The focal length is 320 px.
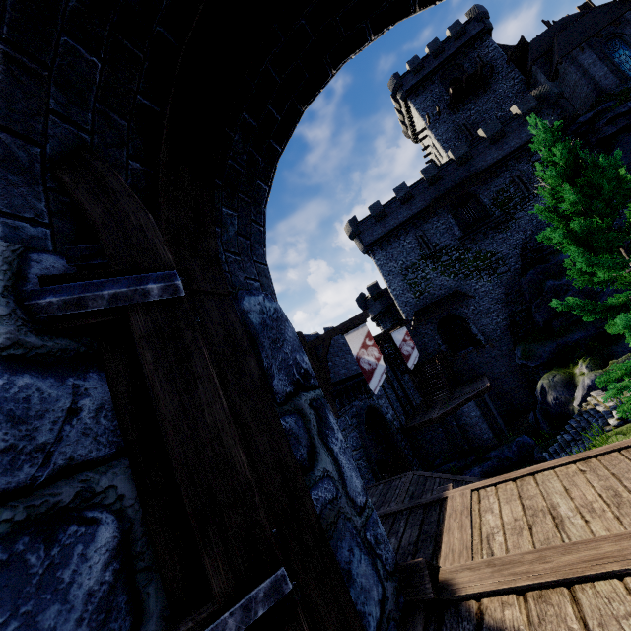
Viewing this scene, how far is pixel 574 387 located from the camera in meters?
19.5

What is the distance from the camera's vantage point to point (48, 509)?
2.77 ft

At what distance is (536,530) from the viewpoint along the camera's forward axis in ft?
9.55

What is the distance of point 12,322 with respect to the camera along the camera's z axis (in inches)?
38.7

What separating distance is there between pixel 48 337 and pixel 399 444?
20.6 meters

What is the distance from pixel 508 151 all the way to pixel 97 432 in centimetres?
3578

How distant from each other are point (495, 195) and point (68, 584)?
3474 centimetres

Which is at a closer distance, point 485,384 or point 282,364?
point 282,364

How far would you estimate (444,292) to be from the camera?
99.4 feet

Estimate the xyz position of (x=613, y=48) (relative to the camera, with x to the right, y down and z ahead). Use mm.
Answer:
(24327, -21754, 25734)

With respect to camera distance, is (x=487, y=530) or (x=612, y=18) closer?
(x=487, y=530)

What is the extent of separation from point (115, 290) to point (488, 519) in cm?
414

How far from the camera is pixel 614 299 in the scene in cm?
725

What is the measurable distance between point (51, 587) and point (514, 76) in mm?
47056

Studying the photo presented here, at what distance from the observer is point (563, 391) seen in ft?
65.0

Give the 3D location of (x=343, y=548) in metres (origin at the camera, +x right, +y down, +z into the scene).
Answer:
(0.15, 1.29, 1.74)

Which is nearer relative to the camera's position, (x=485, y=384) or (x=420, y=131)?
(x=485, y=384)

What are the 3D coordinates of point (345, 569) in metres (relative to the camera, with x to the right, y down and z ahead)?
(0.16, 1.35, 1.67)

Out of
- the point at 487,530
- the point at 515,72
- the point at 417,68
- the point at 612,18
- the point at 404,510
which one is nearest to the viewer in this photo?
the point at 487,530

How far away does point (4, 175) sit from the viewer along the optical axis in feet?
3.79

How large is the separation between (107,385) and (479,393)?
24276mm

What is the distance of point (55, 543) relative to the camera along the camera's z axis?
822mm

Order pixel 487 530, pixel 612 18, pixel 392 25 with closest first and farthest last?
pixel 392 25 < pixel 487 530 < pixel 612 18
